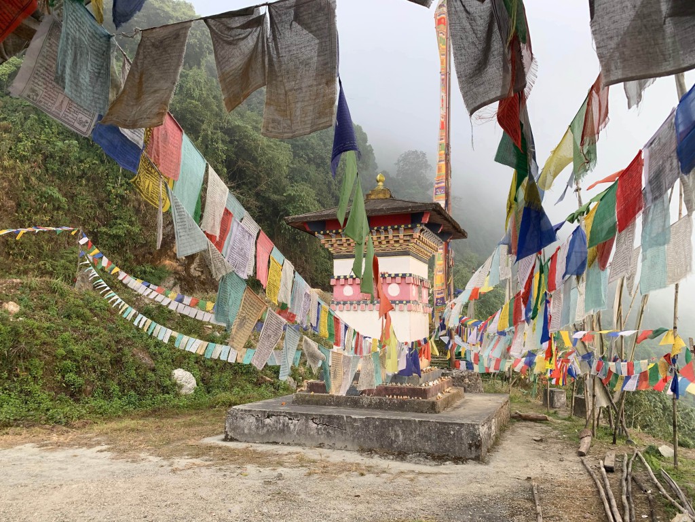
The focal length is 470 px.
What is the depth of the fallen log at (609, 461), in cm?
568.0
